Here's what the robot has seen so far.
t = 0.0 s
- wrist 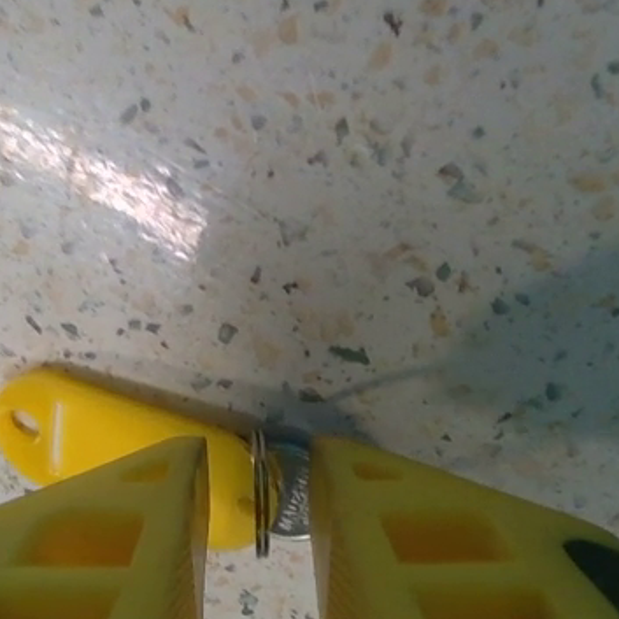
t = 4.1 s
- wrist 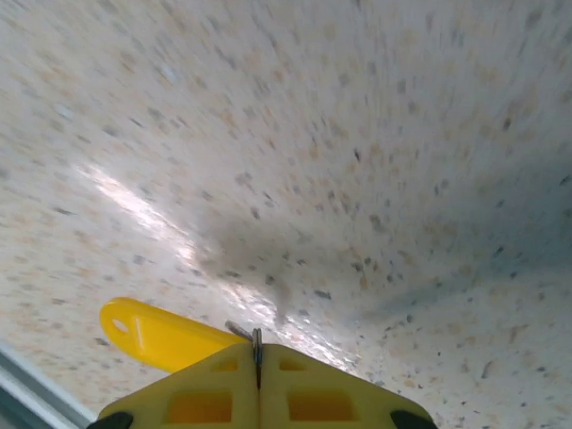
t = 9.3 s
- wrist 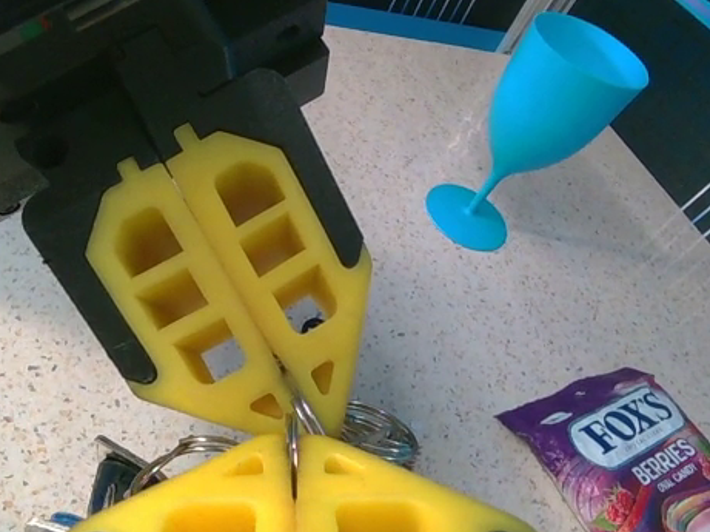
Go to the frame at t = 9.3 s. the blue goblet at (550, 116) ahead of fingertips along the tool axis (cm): 31.7
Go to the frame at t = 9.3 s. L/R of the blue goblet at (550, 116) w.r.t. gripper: right
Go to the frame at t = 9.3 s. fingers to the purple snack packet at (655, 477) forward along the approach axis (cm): 18.8
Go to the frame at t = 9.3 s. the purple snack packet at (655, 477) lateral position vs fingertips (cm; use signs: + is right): 21.5
